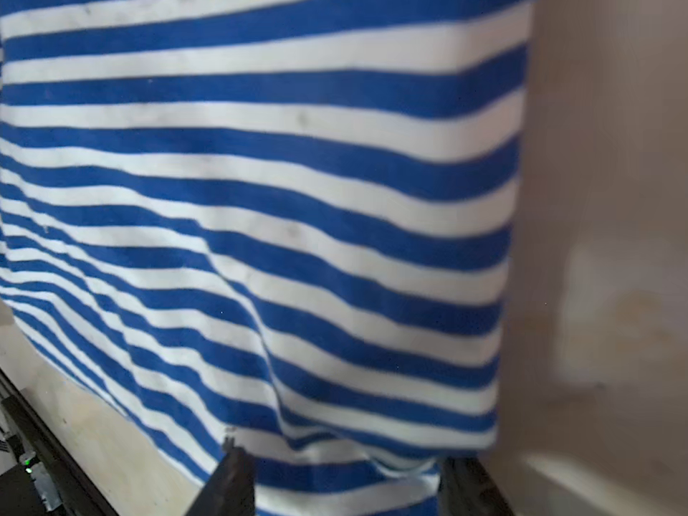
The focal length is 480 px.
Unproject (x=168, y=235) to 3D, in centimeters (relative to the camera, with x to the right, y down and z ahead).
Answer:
(-3.9, -0.5, 10.8)

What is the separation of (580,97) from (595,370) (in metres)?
0.040

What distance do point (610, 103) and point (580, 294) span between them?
2.7cm

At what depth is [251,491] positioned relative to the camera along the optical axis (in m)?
0.097

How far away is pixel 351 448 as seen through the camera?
4.09 inches

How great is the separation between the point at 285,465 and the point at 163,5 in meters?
0.092

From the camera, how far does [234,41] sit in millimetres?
72

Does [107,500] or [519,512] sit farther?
[107,500]

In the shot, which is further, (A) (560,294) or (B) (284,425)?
(B) (284,425)

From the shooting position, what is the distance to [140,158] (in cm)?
9.9

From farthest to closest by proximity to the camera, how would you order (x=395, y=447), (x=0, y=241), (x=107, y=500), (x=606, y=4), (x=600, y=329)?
(x=107, y=500) > (x=0, y=241) > (x=395, y=447) > (x=600, y=329) > (x=606, y=4)

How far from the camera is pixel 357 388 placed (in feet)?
0.304

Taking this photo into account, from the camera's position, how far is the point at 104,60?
93mm

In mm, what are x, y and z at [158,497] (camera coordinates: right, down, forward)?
(-95, 112, 262)

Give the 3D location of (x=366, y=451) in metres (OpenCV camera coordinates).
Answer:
(0.004, 0.035, 0.100)

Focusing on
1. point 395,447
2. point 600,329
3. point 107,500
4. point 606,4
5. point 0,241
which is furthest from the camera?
point 107,500

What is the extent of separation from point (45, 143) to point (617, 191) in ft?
0.445

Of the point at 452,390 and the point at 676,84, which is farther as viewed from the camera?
the point at 452,390

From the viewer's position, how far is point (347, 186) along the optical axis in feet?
0.248

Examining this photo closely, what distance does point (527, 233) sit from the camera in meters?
0.075

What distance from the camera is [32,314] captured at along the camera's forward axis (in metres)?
0.205
